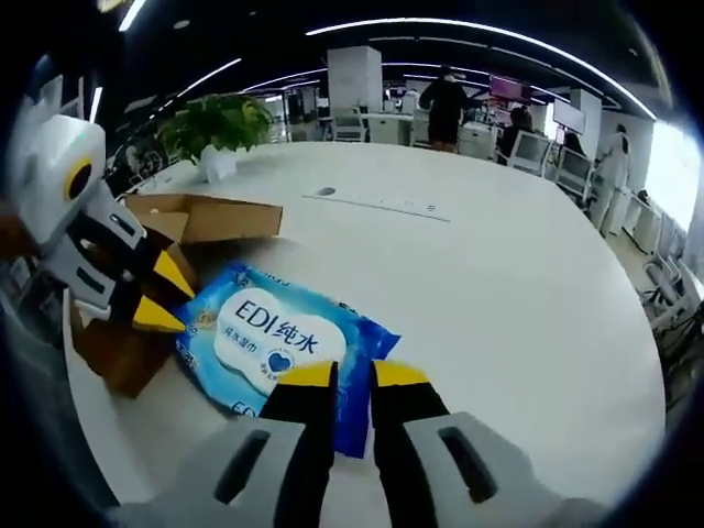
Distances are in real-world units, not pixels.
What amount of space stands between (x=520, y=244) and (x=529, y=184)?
45.9cm

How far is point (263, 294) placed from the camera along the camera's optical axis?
18.7 cm

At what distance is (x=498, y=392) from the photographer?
13.9 centimetres

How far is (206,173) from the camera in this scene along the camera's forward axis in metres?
0.610

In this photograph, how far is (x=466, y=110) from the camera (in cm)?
198.2

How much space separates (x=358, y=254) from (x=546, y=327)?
0.245 m

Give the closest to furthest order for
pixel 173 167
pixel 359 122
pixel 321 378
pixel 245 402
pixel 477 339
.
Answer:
pixel 321 378 < pixel 245 402 < pixel 477 339 < pixel 173 167 < pixel 359 122

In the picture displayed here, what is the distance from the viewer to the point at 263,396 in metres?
0.123

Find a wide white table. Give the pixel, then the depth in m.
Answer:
[517, 275], 0.244 m

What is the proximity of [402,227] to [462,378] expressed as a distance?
0.779 ft

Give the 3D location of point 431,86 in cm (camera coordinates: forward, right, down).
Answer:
(194.1, 88.4, -194.1)

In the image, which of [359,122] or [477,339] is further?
[359,122]

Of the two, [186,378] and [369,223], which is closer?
[186,378]

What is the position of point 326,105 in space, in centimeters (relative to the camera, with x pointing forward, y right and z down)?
(479.3, -65.1, -383.8)

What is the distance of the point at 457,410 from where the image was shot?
0.135 metres

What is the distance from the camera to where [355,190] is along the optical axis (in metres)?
0.462

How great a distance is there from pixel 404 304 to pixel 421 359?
0.063 metres

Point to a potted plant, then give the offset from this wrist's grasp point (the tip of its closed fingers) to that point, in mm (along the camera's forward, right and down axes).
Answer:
[215, 127], offset (373, -407, -439)

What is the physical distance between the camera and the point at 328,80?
14.075 feet
